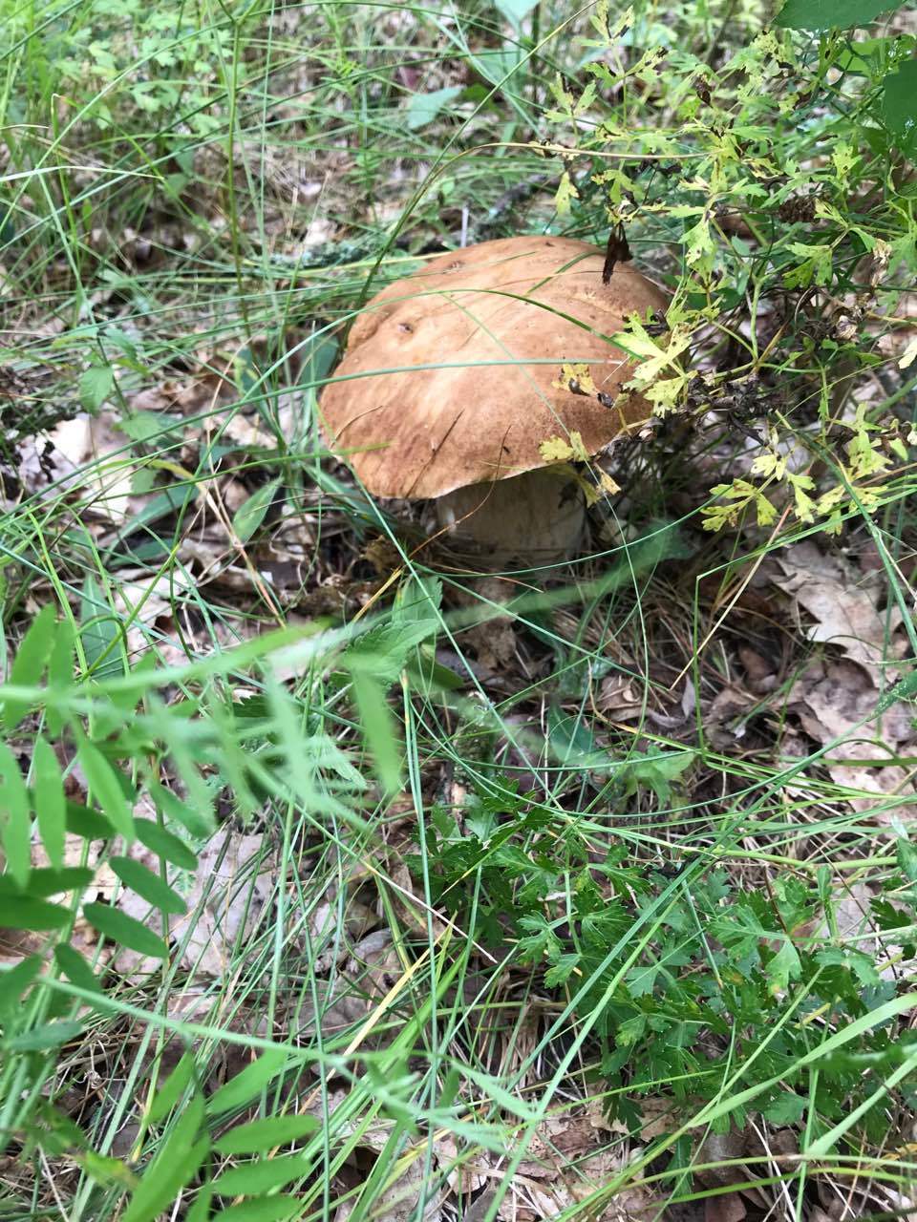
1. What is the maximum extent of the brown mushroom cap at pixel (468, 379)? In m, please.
0.124 m.
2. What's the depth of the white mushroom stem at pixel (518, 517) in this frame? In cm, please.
42.8 cm.
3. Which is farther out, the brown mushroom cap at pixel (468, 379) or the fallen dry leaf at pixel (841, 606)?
The fallen dry leaf.
